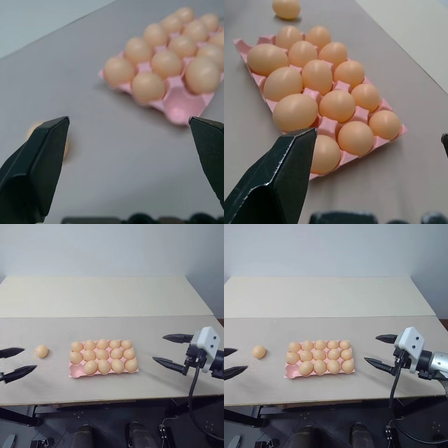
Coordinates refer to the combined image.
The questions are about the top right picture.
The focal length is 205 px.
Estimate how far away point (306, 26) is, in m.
0.41
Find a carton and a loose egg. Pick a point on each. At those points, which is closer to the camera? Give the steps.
Carton: pixel (239, 42), depth: about 27.6 cm
Loose egg: pixel (286, 8), depth: about 37.9 cm
Compare the depths: 27.6 < 37.9
Closer: carton
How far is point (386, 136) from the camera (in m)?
0.24
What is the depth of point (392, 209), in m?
0.21
